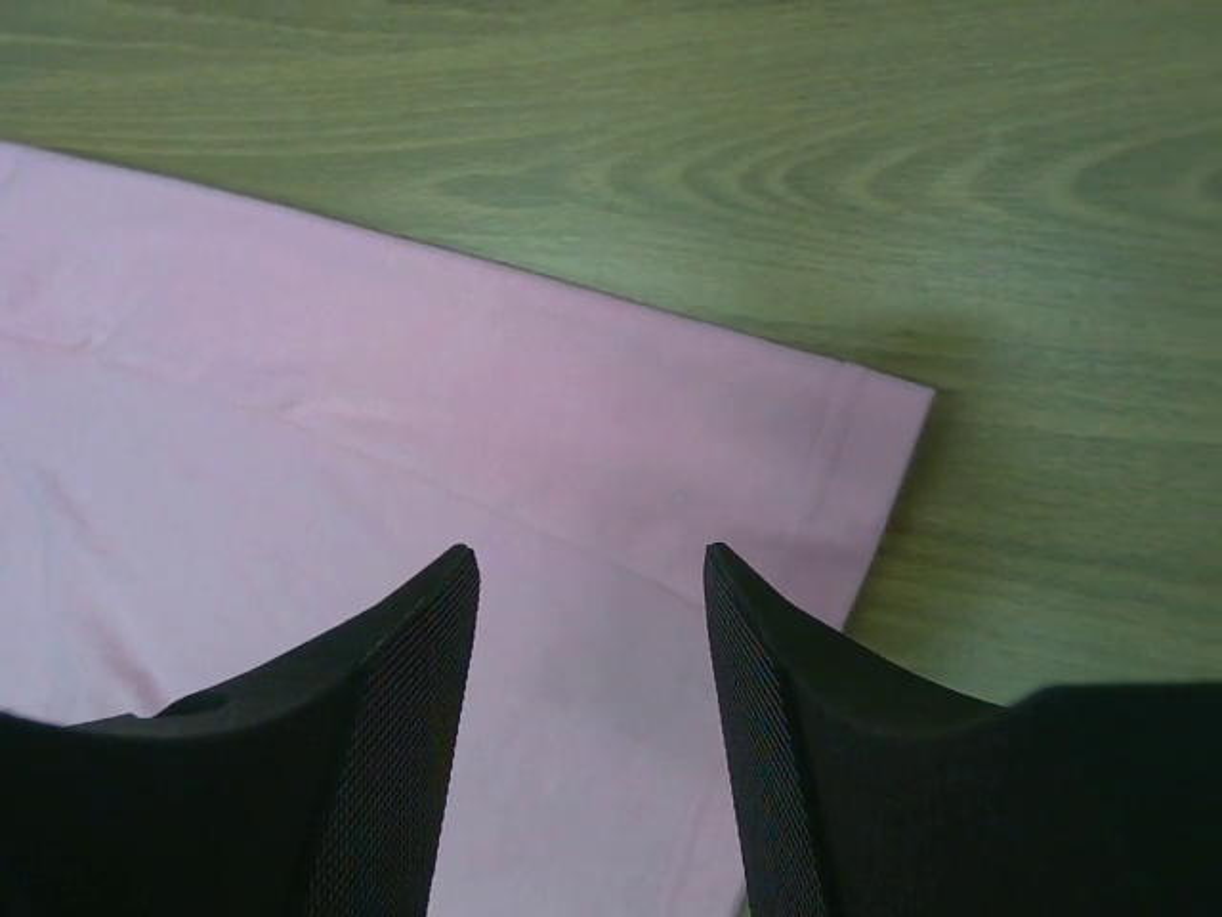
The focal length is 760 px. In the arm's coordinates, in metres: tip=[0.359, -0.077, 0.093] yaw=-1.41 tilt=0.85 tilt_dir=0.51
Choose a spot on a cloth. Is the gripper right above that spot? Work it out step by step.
Cloth: at (264, 405)
Going straight down, the gripper lands at: (692, 507)
Gap right in the image ≈ -0.161 m
Gap up in the image ≈ 0.030 m
Image right, in the arm's axes = (cos(yaw), sin(yaw)) = (cos(-1.41), sin(-1.41)) = (0.160, -0.987)
Image up, in the arm's axes = (-sin(yaw), cos(yaw)) = (0.987, 0.160)
Move = gap right * image right + gap up * image up = -0.161 * (0.160, -0.987) + 0.030 * (0.987, 0.160) = (0.004, 0.164) m
New position = tip + move = (0.359, -0.077) + (0.004, 0.164) = (0.363, 0.087) m
Distance to move = sqrt(0.004^2 + 0.164^2) = 0.164 m
Lined up (within 0.02 m)? 0.164 >= 0.02, so no
